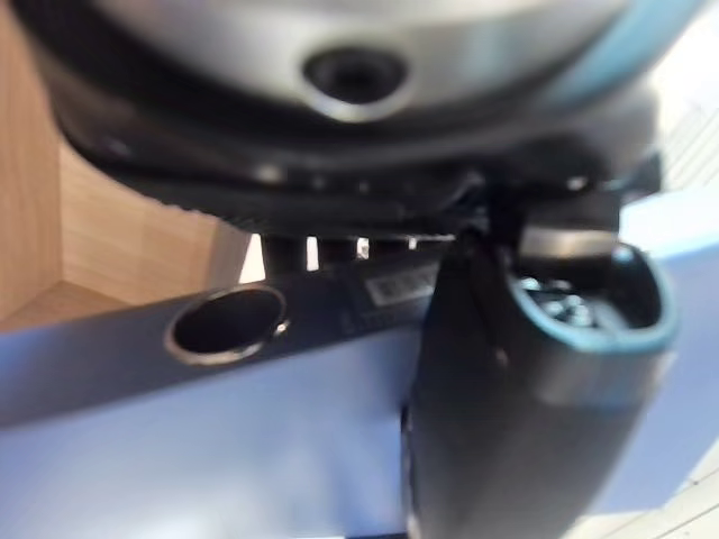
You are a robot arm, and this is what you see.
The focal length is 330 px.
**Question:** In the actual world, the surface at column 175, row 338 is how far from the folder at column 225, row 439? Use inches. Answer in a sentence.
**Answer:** Going straight from the surface at column 175, row 338 to the folder at column 225, row 439 covers 1.0 inches.

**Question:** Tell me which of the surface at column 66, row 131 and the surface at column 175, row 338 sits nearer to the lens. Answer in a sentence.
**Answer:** From the camera's viewpoint, the closer of the surface at column 66, row 131 and the surface at column 175, row 338 is the surface at column 66, row 131.

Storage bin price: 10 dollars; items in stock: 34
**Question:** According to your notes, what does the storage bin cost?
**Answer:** 10 dollars

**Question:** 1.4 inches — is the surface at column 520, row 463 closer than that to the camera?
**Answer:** No

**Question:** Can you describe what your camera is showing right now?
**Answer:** A blue object that looks like a folder or binder stretches across the view, with dark, blurry mechanical parts in front of it. Light brown wood-like surfaces are on the left, and a pale surface with lines on it shows on the right.

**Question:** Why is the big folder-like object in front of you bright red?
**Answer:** It isn't red; it's blue.

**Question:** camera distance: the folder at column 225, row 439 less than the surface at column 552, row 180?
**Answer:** No

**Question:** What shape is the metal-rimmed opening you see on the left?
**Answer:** Round, seen as an oval

